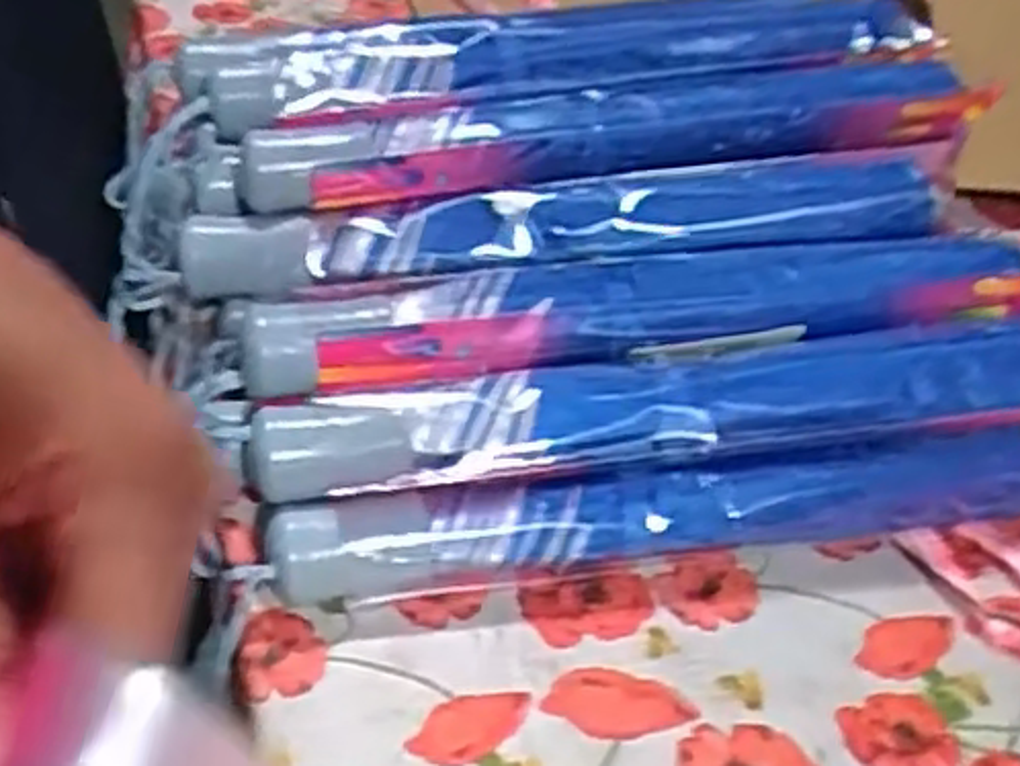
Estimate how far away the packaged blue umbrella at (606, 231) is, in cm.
54.2
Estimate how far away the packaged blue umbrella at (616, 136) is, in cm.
54.9
